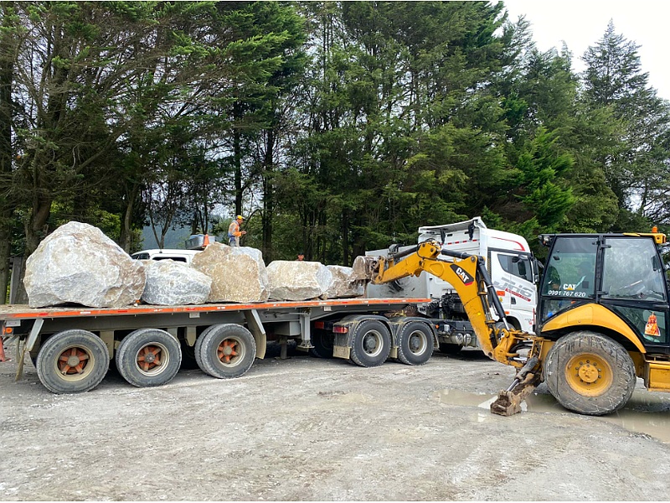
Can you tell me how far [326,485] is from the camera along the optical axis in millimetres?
4352

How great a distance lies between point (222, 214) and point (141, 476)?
18657 mm

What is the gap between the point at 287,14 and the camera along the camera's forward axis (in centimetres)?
1572

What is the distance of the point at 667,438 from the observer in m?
6.05

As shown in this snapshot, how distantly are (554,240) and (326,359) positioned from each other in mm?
6017

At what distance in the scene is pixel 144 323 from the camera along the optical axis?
28.1 ft

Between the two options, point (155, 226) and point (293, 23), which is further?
point (155, 226)

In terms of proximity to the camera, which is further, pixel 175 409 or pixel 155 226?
pixel 155 226

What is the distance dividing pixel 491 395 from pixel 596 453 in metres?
2.87

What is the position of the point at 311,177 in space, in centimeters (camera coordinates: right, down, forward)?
(-82, -263, 1852)

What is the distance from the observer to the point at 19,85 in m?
14.4

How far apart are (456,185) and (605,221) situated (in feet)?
41.3

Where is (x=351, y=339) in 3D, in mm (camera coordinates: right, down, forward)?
(328, 1760, 10492)

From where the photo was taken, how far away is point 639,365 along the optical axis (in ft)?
22.8

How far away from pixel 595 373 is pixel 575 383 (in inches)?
11.5

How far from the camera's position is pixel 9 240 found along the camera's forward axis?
15.9 metres

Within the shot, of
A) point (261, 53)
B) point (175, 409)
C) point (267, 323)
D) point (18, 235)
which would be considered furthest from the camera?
point (18, 235)

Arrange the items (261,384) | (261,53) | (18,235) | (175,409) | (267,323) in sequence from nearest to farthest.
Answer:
(175,409), (261,384), (267,323), (261,53), (18,235)

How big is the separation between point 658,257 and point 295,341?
7.70 meters

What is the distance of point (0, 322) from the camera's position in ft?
24.7

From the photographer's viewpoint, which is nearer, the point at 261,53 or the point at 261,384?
the point at 261,384

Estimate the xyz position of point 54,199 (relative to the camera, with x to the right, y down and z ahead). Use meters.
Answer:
(-8.16, -1.52, 15.15)

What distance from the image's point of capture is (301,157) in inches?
779
